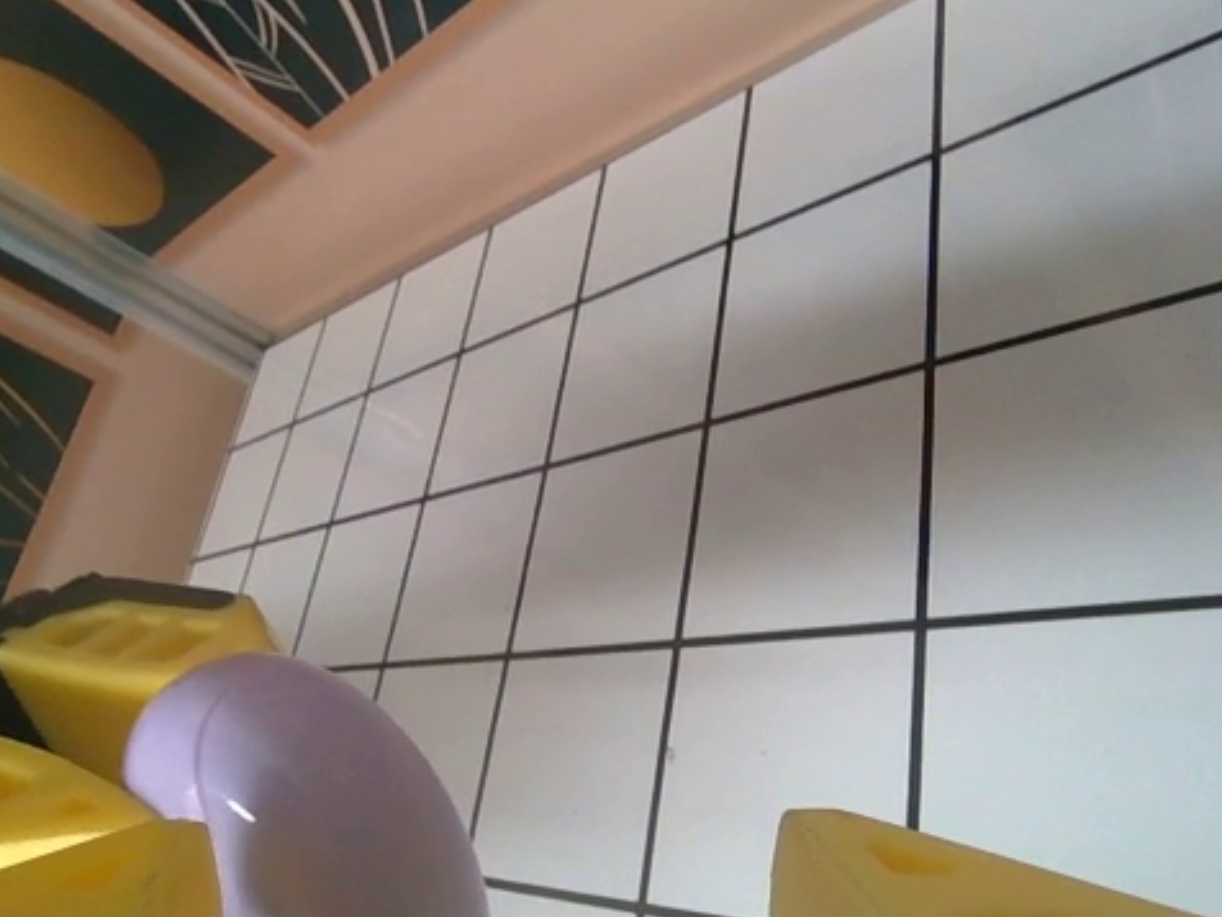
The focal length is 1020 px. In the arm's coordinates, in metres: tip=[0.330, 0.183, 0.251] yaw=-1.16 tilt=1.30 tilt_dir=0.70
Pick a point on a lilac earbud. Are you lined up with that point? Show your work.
Lilac earbud: at (355, 908)
Where the gripper would land if lowered straight down: below the image
Gap right in the image ~ -0.018 m
Gap up in the image ~ 0.000 m
Image right, in the arm's axes = (cos(yaw), sin(yaw)) = (cos(-1.16), sin(-1.16)) = (0.399, -0.917)
Image up, in the arm's axes = (-sin(yaw), cos(yaw)) = (0.917, 0.399)
Move = gap right * image right + gap up * image up = -0.018 * (0.399, -0.917) + 0.000 * (0.917, 0.399) = (-0.007, 0.017) m
Goal = tip + move = (0.330, 0.183) + (-0.007, 0.017) = (0.323, 0.200) m
Distance to move = sqrt((-0.007)**2 + 0.017**2) = 0.018 m
Lined up (within 0.02 m)? 0.018 < 0.02, so yes
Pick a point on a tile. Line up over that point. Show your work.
Tile: at (1102, 455)
Where the gripper would land if lowered straight down: below the image
Gap right in the image ~ 0.032 m
Gap up in the image ~ 0.175 m
Image right, in the arm's axes = (cos(yaw), sin(yaw)) = (cos(-1.16), sin(-1.16)) = (0.399, -0.917)
Image up, in the arm's axes = (-sin(yaw), cos(yaw)) = (0.917, 0.399)
Move = gap right * image right + gap up * image up = 0.032 * (0.399, -0.917) + 0.175 * (0.917, 0.399) = (0.173, 0.040) m
Goal = tip + move = (0.330, 0.183) + (0.173, 0.040) = (0.503, 0.223) m
Distance to move = sqrt(0.173**2 + 0.040**2) = 0.178 m
Lined up before the move (within 0.02 m)? 0.178 >= 0.02, so no
